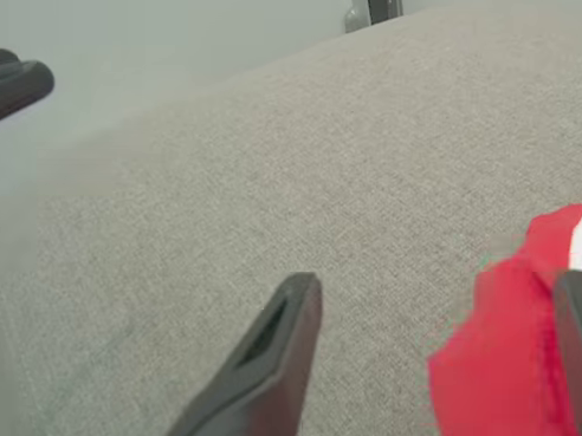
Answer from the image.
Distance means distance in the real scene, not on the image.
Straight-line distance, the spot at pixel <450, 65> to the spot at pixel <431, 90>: 1.7in.
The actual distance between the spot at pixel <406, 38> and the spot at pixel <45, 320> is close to 13.3in.
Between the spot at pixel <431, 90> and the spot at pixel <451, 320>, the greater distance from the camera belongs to the spot at pixel <431, 90>.
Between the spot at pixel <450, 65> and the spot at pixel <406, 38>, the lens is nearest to the spot at pixel <450, 65>.
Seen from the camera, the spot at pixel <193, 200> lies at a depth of 13.8in.
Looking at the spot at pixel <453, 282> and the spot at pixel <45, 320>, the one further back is the spot at pixel <45, 320>.
